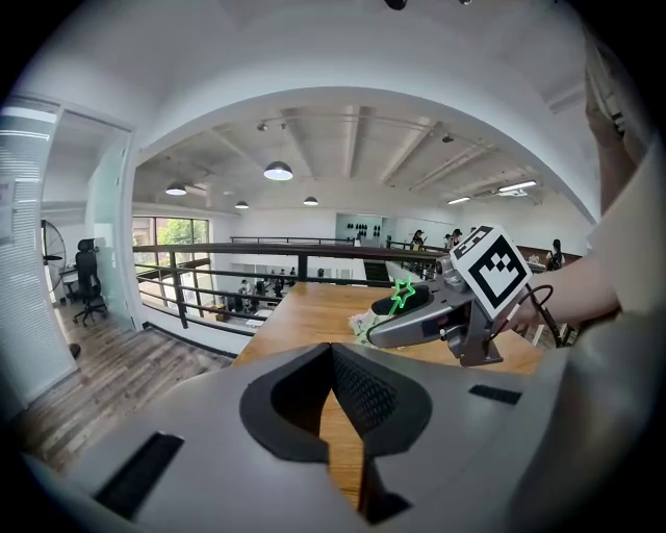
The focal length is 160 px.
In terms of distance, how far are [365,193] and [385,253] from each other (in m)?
6.08

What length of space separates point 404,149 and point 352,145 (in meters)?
1.40

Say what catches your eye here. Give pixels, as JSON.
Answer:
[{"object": "star", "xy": [401, 296]}]

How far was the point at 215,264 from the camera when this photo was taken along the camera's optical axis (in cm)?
581.3

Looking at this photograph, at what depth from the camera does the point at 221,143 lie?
2.76 metres

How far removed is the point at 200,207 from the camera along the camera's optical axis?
13.517 feet

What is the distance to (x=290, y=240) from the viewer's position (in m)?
6.80

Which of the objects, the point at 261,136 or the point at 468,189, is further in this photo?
the point at 468,189

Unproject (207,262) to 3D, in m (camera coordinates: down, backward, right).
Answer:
(-0.206, -5.532, -5.150)

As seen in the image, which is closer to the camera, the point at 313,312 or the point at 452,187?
the point at 313,312

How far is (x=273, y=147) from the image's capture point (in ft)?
11.22

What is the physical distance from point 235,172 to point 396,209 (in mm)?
6498

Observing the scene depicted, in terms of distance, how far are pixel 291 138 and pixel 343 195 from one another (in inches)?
138.27

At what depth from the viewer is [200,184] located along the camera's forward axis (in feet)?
10.55

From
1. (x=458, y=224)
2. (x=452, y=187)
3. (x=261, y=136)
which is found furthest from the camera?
(x=458, y=224)

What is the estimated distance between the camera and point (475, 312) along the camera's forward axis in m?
0.12

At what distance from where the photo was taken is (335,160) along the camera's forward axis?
14.952 feet

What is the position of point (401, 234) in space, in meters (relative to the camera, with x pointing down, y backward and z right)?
(-1.547, -6.885, 3.252)
